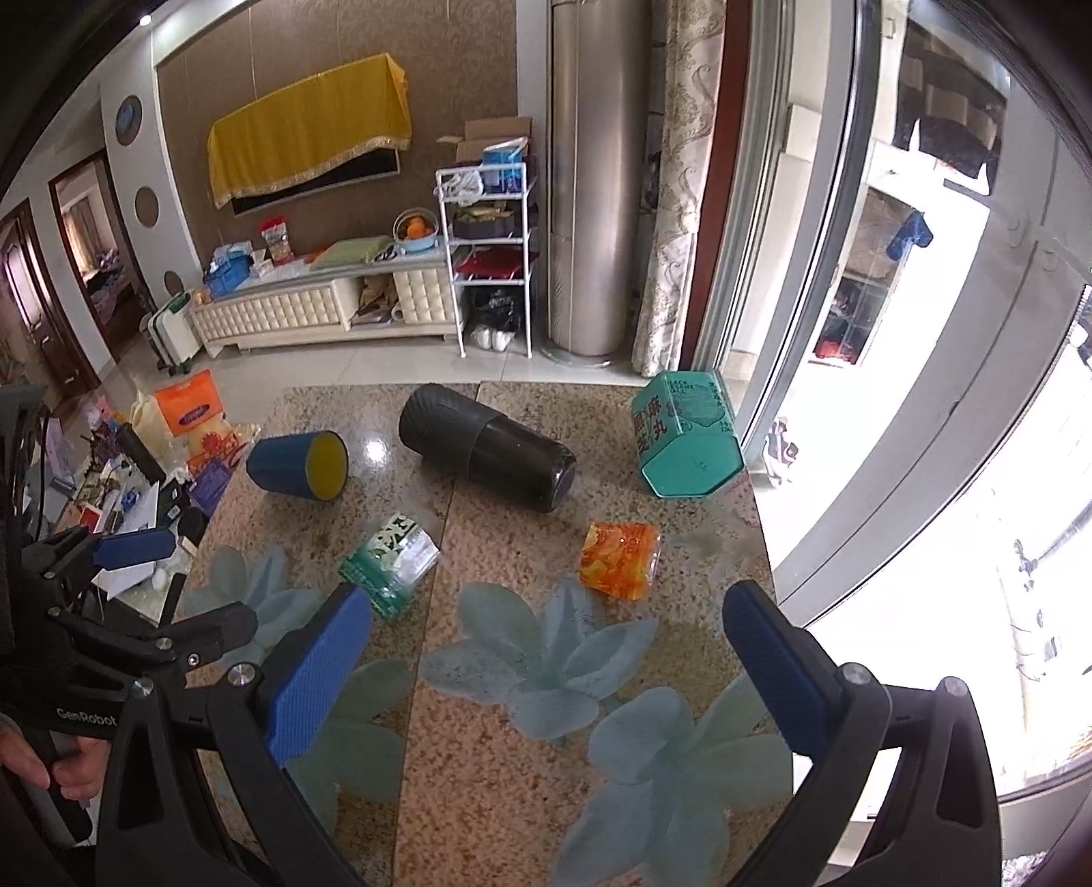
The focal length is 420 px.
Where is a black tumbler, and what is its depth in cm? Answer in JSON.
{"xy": [456, 432], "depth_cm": 38.6}
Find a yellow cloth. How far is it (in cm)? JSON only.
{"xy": [297, 155], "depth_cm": 128.0}
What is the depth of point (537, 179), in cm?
131.1
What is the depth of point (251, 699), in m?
0.06
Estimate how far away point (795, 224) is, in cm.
112.9
